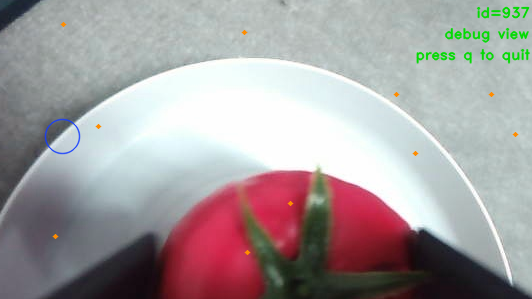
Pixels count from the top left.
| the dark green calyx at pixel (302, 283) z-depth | 10 cm |
